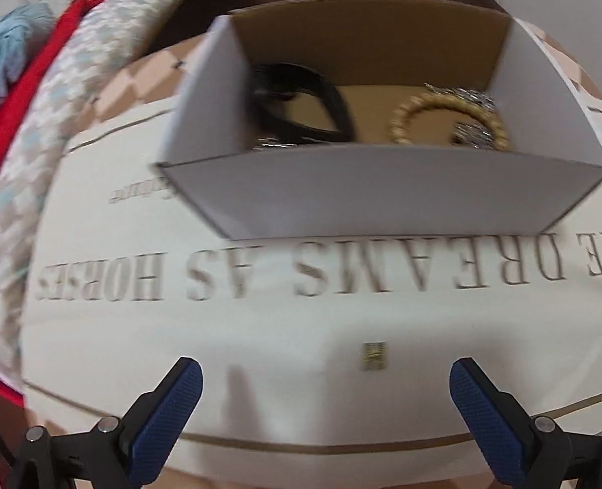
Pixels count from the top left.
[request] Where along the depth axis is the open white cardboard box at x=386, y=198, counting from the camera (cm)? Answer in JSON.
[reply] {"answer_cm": 11.5}
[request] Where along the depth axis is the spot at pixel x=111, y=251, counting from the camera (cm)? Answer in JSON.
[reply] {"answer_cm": 17.8}
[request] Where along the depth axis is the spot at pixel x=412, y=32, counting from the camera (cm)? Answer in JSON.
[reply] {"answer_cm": 14.5}
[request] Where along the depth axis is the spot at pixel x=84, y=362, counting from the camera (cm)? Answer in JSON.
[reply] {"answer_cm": 15.3}
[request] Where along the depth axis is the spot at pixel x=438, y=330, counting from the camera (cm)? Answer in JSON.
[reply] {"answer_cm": 12.8}
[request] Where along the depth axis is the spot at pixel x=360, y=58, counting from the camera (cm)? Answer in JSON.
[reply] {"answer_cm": 17.0}
